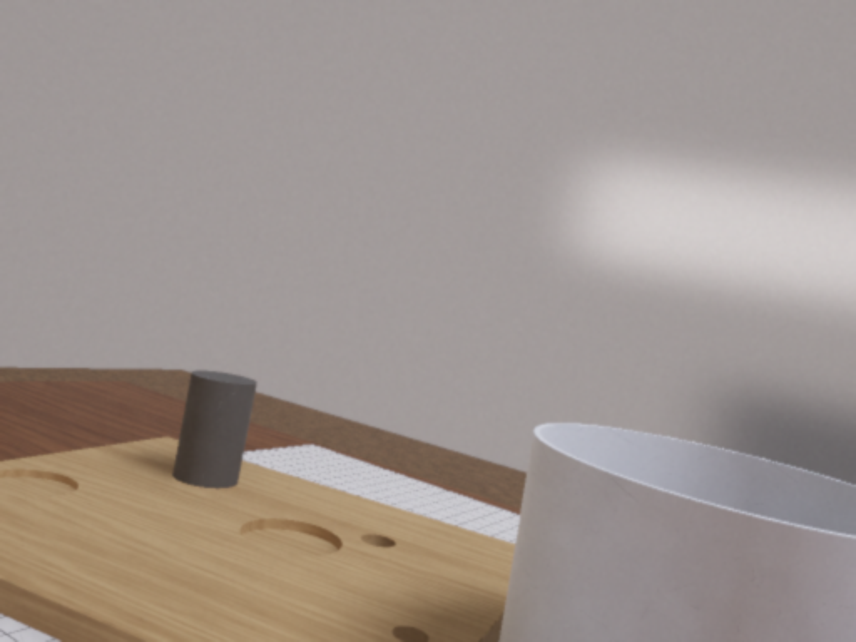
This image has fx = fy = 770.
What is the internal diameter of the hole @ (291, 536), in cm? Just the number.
4.1

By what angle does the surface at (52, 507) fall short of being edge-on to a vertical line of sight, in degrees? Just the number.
90

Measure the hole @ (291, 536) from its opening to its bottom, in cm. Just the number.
0.5

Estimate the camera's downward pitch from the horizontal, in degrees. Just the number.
2

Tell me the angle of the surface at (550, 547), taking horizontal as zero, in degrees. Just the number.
88

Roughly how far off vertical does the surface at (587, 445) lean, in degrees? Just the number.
2

